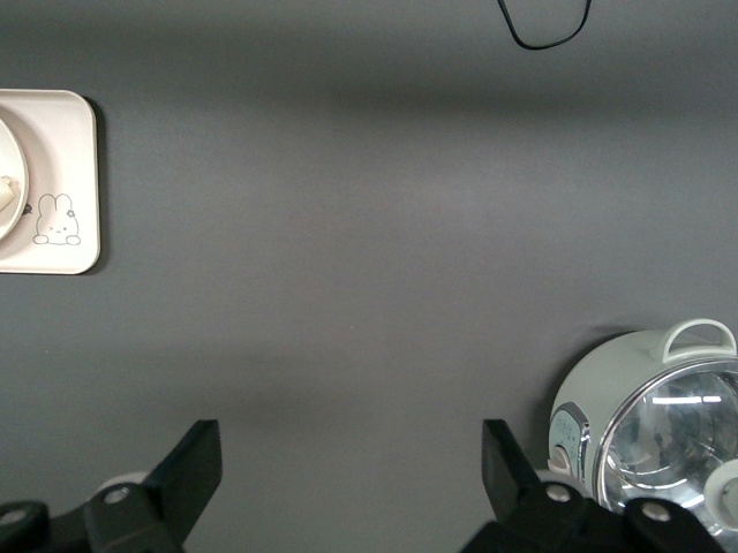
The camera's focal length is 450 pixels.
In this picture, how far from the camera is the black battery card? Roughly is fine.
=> I can't find the black battery card in this picture.
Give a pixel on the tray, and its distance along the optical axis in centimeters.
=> x=58, y=150, 55 centimetres
